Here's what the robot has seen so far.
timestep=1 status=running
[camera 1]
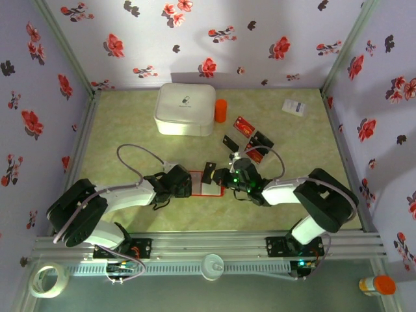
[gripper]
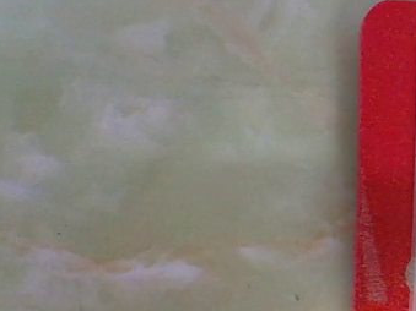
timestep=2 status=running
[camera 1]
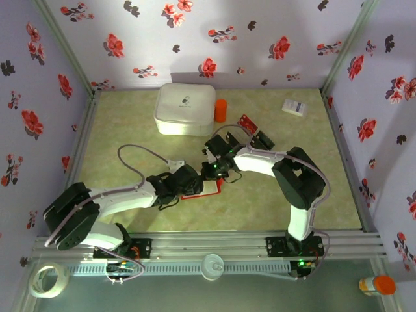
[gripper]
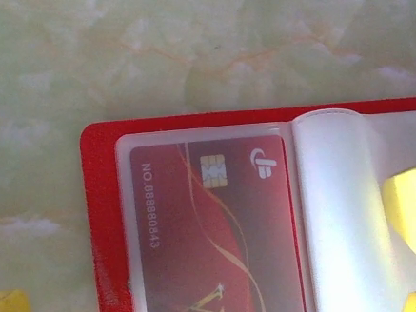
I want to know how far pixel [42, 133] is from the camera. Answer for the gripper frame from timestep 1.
about 9.7 centimeters
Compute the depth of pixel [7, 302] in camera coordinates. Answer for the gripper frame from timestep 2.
about 8.4 centimeters
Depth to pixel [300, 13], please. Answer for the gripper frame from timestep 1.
about 10.3 centimeters
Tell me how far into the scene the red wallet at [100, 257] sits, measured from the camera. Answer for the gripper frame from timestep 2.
about 11.9 centimeters
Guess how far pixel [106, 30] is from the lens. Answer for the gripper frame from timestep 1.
about 10.0 centimeters
